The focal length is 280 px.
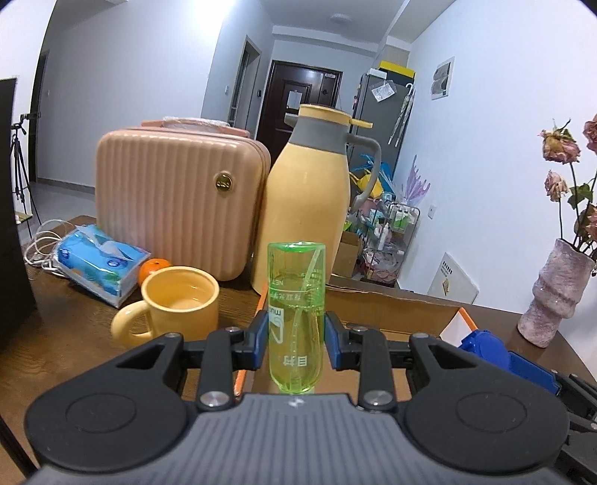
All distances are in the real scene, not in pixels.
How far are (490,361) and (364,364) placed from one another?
0.123 meters

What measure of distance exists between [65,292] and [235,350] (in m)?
0.420

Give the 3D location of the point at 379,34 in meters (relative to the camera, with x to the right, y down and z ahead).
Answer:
(1.151, -3.025, 2.934)

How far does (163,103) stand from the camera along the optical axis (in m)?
2.247

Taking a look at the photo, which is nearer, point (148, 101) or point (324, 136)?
point (324, 136)

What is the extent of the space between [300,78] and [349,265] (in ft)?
11.277

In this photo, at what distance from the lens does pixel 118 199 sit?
1.302 ft

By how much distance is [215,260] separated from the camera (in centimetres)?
43.4

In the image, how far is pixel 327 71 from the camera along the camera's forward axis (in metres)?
3.851

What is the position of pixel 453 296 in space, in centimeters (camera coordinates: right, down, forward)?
(77.3, 23.5, 121.8)

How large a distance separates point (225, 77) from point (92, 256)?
2919 millimetres

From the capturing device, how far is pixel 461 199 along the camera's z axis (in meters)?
1.353

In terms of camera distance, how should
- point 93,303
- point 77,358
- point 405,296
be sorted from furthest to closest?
point 405,296
point 93,303
point 77,358

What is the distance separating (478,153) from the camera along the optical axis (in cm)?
119.6

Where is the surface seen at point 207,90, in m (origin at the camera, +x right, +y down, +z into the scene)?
(-0.856, -1.506, 2.241)

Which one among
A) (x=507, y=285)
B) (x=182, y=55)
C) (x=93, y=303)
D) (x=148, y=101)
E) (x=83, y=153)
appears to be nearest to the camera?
(x=93, y=303)

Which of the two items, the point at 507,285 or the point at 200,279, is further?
the point at 507,285

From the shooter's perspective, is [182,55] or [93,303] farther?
[182,55]

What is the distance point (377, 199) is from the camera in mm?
2338

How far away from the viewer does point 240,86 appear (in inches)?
129.34

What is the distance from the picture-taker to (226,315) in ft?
1.303

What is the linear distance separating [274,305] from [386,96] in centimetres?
300.2

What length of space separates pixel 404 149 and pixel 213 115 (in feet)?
6.543
